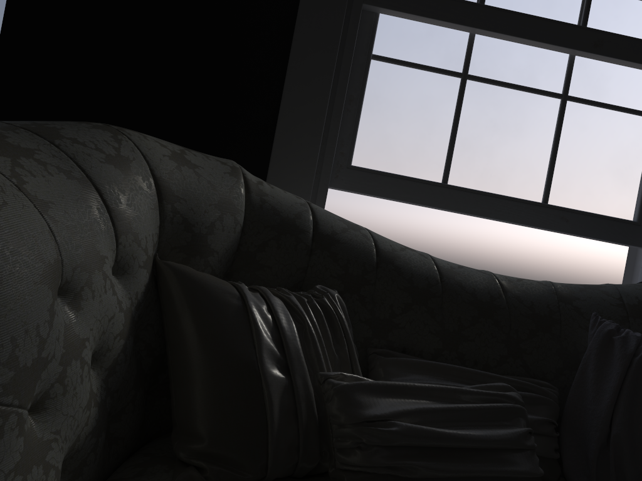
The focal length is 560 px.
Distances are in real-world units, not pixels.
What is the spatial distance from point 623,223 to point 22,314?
228 cm

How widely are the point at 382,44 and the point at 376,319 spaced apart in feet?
4.08

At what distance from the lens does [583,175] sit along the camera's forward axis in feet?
7.56

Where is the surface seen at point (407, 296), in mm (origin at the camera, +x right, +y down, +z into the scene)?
(246, 129, 1589)

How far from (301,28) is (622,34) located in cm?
131

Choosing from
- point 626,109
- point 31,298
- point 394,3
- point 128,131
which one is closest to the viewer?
point 31,298

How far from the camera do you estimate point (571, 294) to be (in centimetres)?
174

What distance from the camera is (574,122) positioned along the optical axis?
2.30 meters

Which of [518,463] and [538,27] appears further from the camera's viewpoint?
[538,27]

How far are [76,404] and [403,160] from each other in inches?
66.3

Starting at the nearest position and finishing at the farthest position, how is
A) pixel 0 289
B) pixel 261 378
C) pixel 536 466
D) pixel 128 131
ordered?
pixel 0 289, pixel 261 378, pixel 536 466, pixel 128 131

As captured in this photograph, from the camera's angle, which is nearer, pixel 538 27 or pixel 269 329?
pixel 269 329

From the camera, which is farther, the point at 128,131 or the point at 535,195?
the point at 535,195

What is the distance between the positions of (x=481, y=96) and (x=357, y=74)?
1.71ft

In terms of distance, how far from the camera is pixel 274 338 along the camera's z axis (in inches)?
47.1

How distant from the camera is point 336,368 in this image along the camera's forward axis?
130cm

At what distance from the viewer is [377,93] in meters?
2.25

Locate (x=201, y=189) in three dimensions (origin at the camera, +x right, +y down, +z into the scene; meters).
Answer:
(-0.29, -0.15, 1.36)

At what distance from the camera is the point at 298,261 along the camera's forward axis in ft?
5.01

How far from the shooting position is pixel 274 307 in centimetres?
125

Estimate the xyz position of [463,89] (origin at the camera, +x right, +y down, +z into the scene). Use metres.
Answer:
(0.58, -0.66, 2.26)

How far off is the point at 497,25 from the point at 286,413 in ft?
5.89

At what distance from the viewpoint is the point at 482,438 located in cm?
112
